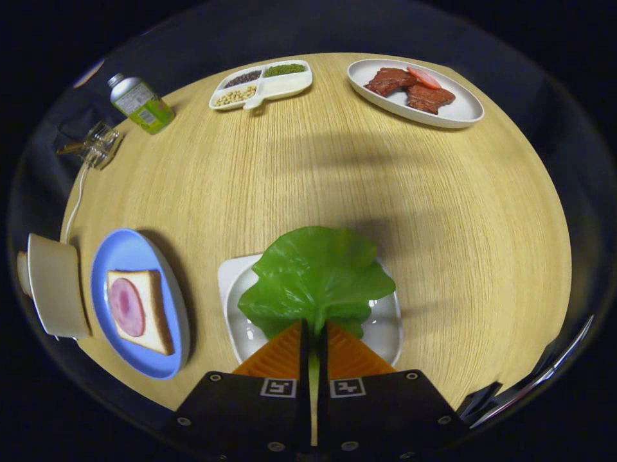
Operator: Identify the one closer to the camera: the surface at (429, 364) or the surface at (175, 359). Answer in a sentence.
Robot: Comparing the surface at (429, 364) and the surface at (175, 359), the smaller distance from the camera belongs to the surface at (429, 364).
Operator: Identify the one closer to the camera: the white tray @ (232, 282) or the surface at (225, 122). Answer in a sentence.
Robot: Comparing the white tray @ (232, 282) and the surface at (225, 122), the smaller distance from the camera belongs to the white tray @ (232, 282).
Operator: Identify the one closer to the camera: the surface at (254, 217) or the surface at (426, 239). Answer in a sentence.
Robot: Comparing the surface at (254, 217) and the surface at (426, 239), the smaller distance from the camera belongs to the surface at (426, 239).
